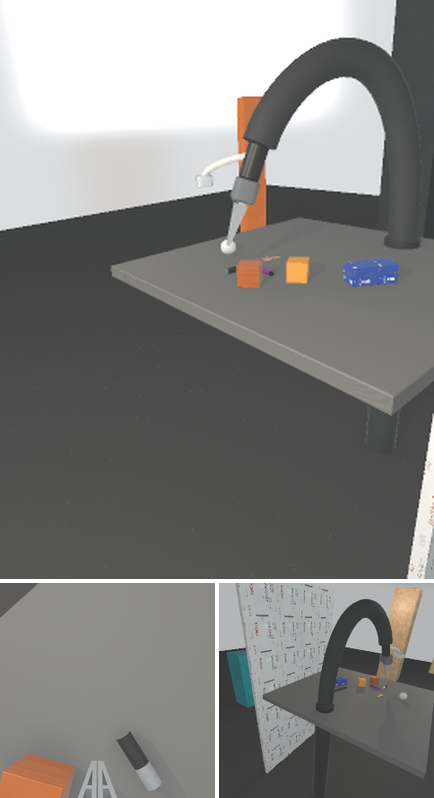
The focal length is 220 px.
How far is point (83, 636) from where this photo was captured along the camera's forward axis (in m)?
0.20

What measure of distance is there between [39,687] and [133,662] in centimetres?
8.9

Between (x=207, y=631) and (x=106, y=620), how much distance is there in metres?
0.09

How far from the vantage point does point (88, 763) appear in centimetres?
19.9

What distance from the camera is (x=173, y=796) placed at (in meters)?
0.20

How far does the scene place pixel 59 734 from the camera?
0.20 meters

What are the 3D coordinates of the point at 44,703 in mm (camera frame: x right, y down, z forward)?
(-59, 12, 201)

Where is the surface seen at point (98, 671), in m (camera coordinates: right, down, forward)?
(-0.008, -0.017, 0.199)

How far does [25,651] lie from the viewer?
20.2 centimetres

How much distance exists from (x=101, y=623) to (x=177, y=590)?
7.1cm

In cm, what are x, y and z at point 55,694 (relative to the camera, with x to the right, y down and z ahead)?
(-4.8, 0.4, 20.1)

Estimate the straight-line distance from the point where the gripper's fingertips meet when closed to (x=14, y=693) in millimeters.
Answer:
120

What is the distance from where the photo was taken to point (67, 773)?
0.593 ft

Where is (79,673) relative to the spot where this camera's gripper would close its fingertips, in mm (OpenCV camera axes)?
(-20, -59, 75)

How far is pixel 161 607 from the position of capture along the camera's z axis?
0.20 m

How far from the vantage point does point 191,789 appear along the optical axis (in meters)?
0.20

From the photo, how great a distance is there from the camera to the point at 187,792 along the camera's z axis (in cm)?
19.6

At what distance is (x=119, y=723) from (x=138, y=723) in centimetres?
1.8

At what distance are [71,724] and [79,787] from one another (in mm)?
59

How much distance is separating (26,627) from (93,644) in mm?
65
